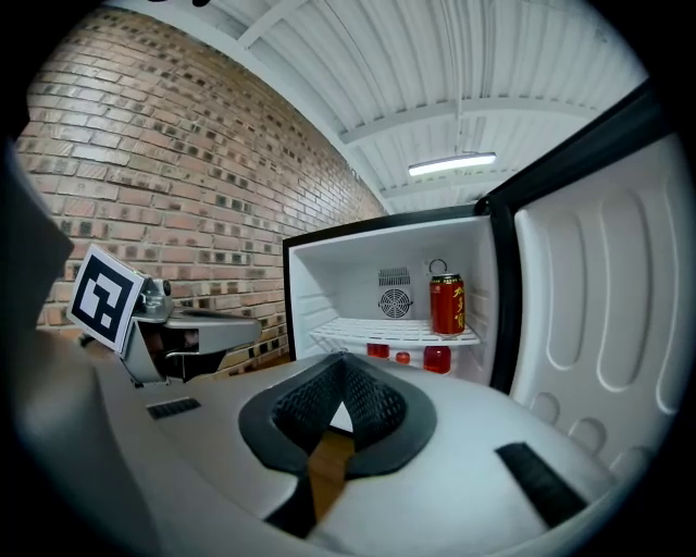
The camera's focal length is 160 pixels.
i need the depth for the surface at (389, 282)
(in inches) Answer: 18.0
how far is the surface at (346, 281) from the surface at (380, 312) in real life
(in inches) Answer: 5.6
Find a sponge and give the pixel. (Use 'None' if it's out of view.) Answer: None
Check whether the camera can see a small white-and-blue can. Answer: No
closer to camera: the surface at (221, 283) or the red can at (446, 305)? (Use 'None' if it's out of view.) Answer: red can at (446, 305)
